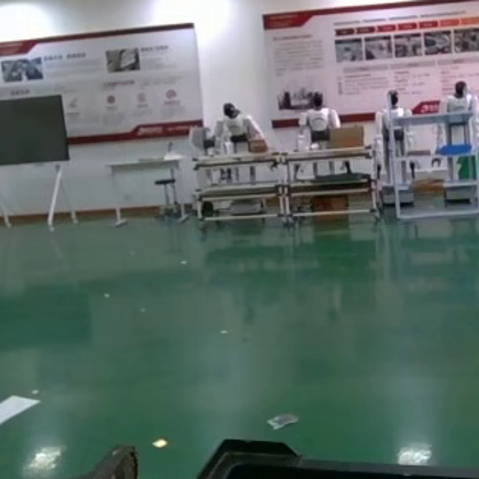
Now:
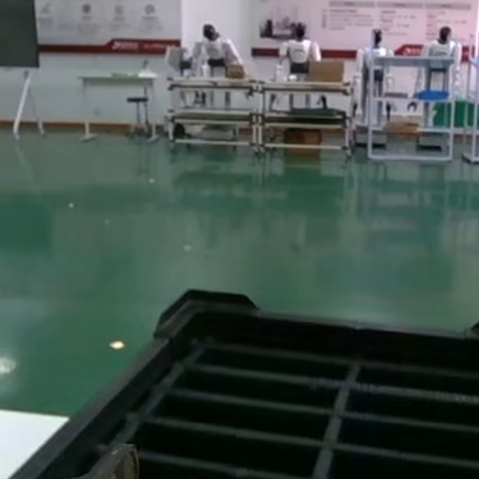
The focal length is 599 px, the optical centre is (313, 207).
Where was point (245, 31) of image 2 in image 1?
[264, 105]
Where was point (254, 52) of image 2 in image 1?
[275, 124]
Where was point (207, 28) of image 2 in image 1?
[227, 106]
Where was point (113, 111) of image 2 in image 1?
[142, 195]
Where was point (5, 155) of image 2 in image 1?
[41, 248]
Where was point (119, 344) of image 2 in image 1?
[162, 442]
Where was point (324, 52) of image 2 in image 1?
[343, 118]
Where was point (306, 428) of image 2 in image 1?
out of view
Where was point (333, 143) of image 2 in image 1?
[361, 207]
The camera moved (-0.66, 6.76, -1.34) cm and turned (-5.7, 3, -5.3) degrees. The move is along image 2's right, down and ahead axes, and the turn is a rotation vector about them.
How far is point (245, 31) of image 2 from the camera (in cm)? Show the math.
In image 1: (264, 105)
Lens distortion: small
Corrected for the turn = (264, 105) rotated by (5.7, -3, 5.3) degrees = (244, 36)
Disparity in y = 36 - 31 = 5 px, too small to triangulate
Depth by eye ≈ 705.9 cm
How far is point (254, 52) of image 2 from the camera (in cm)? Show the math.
In image 1: (275, 124)
Lens distortion: small
Corrected for the turn = (275, 124) rotated by (5.7, -3, 5.3) degrees = (253, 57)
Disparity in y = 57 - 52 = 5 px, too small to triangulate
Depth by eye ≈ 709.5 cm
